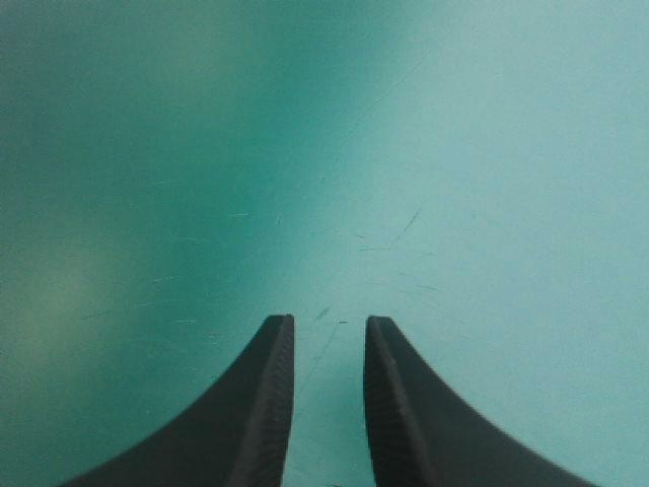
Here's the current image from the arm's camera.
Point (532, 227) sits 32 cm from the camera.
Point (241, 181) sits 34 cm from the camera.
Point (442, 180) sits 33 cm from the camera.
Point (416, 459) sits 7 cm from the camera.
Point (547, 239) sits 32 cm from the camera.
Point (327, 364) sits 30 cm from the camera.
